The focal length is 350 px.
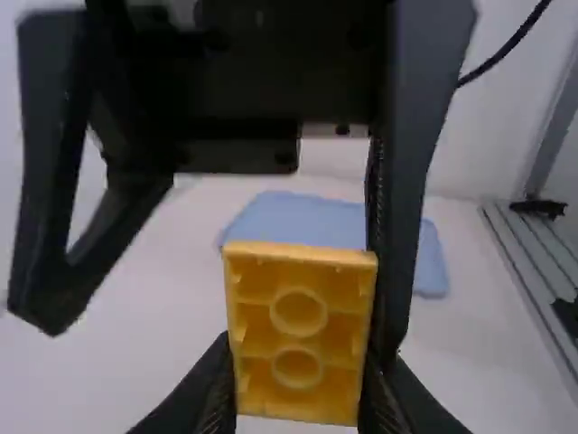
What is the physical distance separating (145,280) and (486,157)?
2.577 feet

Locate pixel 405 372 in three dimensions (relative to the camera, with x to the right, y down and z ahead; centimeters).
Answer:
(2.1, 3.0, 6.9)

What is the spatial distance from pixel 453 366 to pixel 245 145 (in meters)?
0.408

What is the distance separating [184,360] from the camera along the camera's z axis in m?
0.392

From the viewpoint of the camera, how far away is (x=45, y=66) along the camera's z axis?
85 millimetres

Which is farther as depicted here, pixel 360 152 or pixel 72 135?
pixel 360 152

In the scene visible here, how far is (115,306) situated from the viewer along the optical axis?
1.510ft

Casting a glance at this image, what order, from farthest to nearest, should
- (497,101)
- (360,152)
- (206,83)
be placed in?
(360,152) > (497,101) > (206,83)

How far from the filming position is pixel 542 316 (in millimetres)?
496

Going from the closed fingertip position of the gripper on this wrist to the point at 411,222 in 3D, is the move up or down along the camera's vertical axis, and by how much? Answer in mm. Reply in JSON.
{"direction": "up", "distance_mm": 34}

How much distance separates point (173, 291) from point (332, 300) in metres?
0.466

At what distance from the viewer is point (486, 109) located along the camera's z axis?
792 millimetres

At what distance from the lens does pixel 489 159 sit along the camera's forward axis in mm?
840

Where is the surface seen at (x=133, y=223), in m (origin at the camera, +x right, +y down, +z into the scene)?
(-0.052, 0.001, 0.112)

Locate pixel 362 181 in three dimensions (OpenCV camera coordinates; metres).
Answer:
(0.176, -0.105, 0.945)

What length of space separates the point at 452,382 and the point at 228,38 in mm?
425

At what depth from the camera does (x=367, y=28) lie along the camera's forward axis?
0.312ft

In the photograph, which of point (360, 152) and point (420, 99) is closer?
point (420, 99)

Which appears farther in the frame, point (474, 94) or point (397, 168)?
point (474, 94)

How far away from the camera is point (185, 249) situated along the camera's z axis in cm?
59.8

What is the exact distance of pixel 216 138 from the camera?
12.8cm

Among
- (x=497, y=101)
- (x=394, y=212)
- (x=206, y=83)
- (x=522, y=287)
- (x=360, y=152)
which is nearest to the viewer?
(x=394, y=212)

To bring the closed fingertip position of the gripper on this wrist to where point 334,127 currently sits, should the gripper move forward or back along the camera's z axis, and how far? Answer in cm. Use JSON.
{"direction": "forward", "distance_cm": 3.3}

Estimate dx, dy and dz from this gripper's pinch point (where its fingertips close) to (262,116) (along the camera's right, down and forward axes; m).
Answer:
(-0.013, -0.071, 0.030)

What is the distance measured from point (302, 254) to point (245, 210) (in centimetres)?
68.9

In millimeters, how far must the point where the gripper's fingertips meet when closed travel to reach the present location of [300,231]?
596

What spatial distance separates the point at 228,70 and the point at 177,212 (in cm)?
64.8
